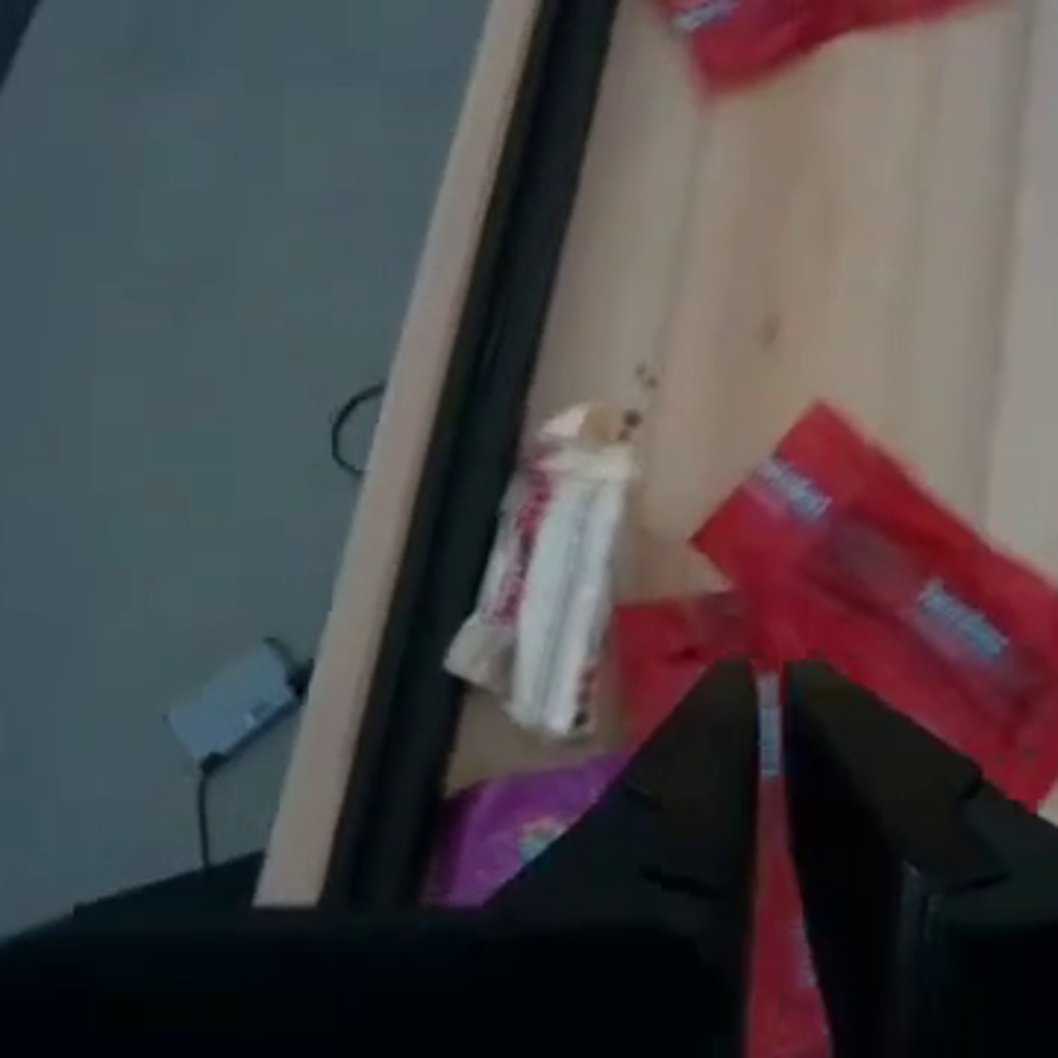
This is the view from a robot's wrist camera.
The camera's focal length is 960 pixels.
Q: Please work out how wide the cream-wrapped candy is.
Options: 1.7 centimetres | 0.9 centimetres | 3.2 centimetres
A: 3.2 centimetres
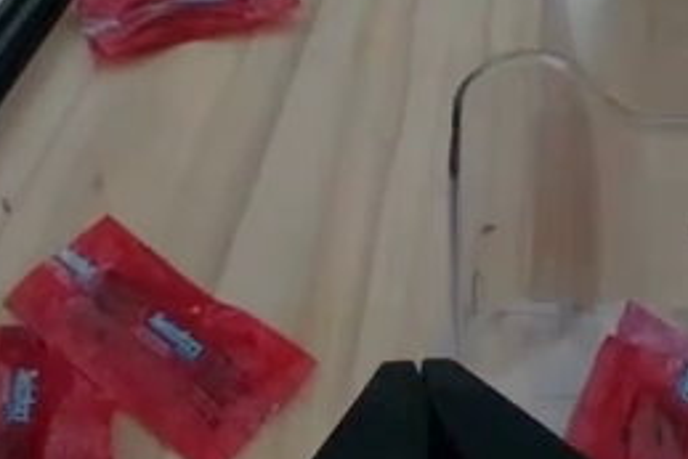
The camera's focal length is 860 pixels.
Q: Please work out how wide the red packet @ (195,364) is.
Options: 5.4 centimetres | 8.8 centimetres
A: 5.4 centimetres
